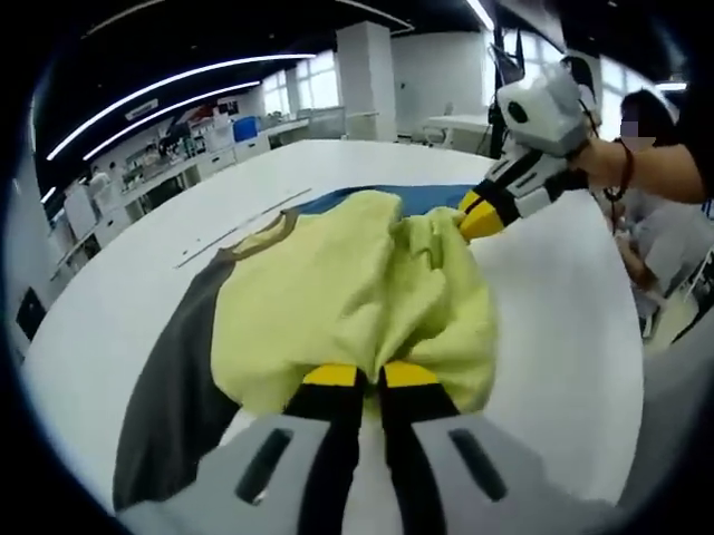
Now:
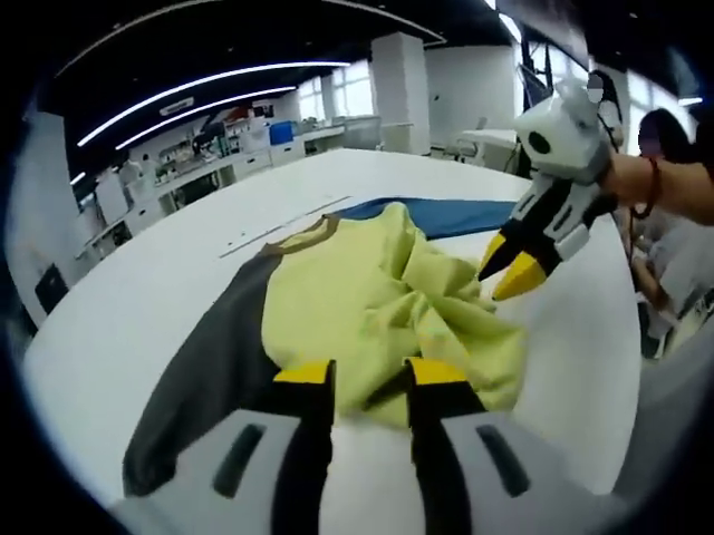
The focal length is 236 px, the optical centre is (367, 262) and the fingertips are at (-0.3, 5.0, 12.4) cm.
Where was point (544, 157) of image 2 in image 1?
[522, 127]
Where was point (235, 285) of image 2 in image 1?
[187, 301]
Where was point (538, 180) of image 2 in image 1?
[513, 149]
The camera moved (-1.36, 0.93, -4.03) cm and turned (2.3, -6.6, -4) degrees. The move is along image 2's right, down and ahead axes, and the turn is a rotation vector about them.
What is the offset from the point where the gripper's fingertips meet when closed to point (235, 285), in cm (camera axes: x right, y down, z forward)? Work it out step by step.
Same point in image 1: (187, 301)
Lens distortion: too large to triangulate
Depth by eye ≈ 27.7 cm
Right of the camera ≈ -17.4 cm
Down from the camera ≈ 3.2 cm
From the fingertips = (right, down, depth) − fingertips = (-17.4, 3.2, 27.7) − (-0.3, 5.0, 12.4) = (-17.1, -1.8, 15.3) cm
Is that point where the fingertips would close? no
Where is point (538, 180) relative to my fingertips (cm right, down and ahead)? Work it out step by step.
Same point in image 1: (513, 149)
Lens distortion: too large to triangulate
Depth by eye ≈ 18.3 cm
Right of the camera ≈ 17.5 cm
Down from the camera ≈ -8.4 cm
From the fingertips = (right, down, depth) − fingertips = (17.5, -8.4, 18.3) − (-0.3, 5.0, 12.4) = (17.8, -13.4, 5.9) cm
Is that point where the fingertips would close? no
